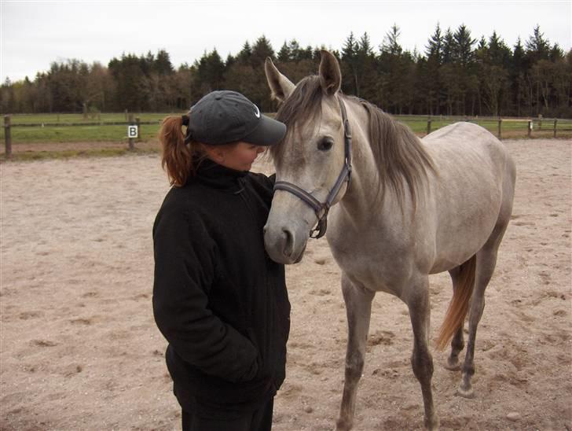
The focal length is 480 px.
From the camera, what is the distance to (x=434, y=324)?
397cm

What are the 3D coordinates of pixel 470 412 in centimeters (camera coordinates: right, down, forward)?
(113, 120, 293)

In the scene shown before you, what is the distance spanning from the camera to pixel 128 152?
1476 cm

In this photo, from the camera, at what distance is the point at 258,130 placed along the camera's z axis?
1543mm

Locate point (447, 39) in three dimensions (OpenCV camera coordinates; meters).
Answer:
(18.69, -20.32, 55.41)

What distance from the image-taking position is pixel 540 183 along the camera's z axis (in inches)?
382

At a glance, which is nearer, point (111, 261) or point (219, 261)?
point (219, 261)

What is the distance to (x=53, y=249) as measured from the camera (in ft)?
18.8

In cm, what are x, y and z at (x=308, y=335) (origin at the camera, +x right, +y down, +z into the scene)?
(18, 95, 379)

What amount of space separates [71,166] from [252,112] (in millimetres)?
11638

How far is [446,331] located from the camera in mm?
3377

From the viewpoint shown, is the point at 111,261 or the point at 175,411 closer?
the point at 175,411

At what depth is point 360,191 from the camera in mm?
2270

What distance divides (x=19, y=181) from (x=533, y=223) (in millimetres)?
9452

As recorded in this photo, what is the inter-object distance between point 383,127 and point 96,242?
188 inches

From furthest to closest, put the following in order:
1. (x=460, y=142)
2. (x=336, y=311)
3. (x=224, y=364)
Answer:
(x=336, y=311) > (x=460, y=142) > (x=224, y=364)

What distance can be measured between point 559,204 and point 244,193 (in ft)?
25.2

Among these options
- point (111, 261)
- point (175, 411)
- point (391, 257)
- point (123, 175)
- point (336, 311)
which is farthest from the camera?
point (123, 175)

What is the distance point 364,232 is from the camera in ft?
7.89

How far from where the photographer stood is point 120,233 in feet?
21.2

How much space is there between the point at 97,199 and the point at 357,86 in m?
42.0

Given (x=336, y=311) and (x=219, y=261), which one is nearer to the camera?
(x=219, y=261)

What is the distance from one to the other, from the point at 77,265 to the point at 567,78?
1871 inches
